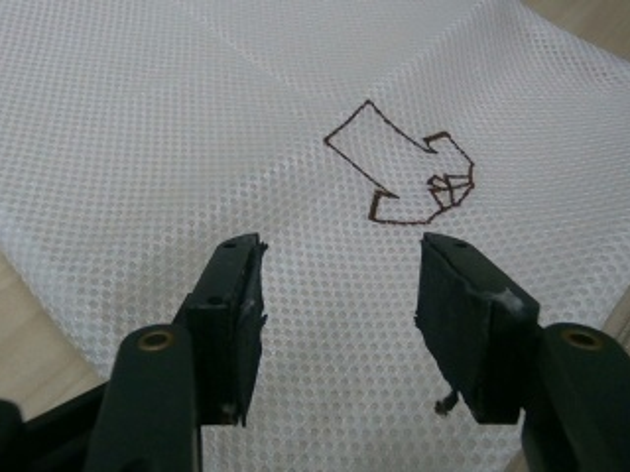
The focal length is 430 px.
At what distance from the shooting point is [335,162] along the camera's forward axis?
0.196 meters

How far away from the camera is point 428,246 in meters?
0.097

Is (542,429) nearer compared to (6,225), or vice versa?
(542,429)

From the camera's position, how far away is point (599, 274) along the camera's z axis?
17.6 centimetres

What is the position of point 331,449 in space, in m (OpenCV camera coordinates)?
(0.005, 0.068, 0.136)

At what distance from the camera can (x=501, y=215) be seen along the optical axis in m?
0.191

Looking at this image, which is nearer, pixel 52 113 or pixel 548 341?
pixel 548 341

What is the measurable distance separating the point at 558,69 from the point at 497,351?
233 mm

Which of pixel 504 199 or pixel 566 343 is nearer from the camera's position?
pixel 566 343

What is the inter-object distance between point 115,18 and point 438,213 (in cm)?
20.2

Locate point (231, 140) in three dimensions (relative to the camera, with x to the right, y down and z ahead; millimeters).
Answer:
(-39, -44, 197)

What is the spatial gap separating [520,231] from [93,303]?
175 mm

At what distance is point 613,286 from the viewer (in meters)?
0.173

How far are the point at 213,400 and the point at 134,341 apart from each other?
0.017m

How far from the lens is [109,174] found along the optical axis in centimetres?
18.1

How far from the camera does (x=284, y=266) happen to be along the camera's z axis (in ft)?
0.553

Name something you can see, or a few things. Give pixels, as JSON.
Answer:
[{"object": "mesh", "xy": [134, 128]}]

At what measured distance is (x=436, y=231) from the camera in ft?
0.601
